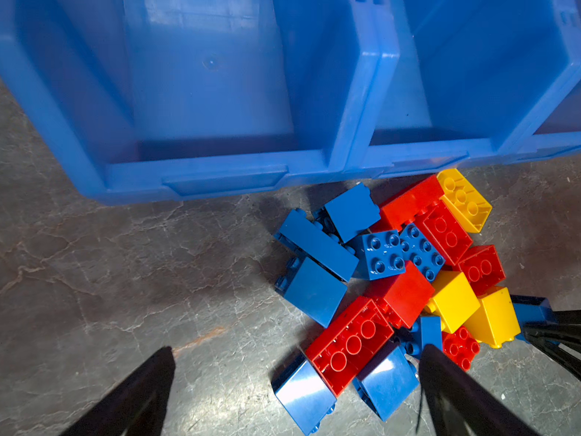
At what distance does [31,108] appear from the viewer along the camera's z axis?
0.098 metres

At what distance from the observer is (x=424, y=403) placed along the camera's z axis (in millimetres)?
219

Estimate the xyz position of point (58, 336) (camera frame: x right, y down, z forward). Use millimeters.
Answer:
(-151, 73, 166)

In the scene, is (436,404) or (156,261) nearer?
(436,404)

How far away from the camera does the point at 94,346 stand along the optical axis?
0.555 feet

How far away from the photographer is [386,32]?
120 mm

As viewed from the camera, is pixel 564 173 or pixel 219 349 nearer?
pixel 219 349

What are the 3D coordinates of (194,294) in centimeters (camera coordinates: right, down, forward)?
(-7.2, 5.4, 18.8)

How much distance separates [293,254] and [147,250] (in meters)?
0.110

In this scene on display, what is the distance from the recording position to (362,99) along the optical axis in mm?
133

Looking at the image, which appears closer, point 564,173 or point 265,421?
point 265,421

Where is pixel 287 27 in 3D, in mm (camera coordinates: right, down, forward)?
(-3, -150, 209)

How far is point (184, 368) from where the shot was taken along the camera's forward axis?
18.0 centimetres

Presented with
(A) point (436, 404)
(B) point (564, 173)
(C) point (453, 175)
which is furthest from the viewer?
(B) point (564, 173)

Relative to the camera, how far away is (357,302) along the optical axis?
0.203 meters

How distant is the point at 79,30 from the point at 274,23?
0.161 meters

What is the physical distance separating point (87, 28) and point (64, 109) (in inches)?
2.48

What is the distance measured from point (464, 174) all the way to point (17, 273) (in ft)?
1.273

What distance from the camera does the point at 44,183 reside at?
0.176 metres

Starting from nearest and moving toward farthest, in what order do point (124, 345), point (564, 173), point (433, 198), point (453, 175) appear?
point (124, 345)
point (433, 198)
point (453, 175)
point (564, 173)

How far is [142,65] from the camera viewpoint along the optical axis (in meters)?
0.199

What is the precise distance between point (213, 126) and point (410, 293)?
0.203 m

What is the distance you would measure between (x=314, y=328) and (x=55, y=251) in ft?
0.632
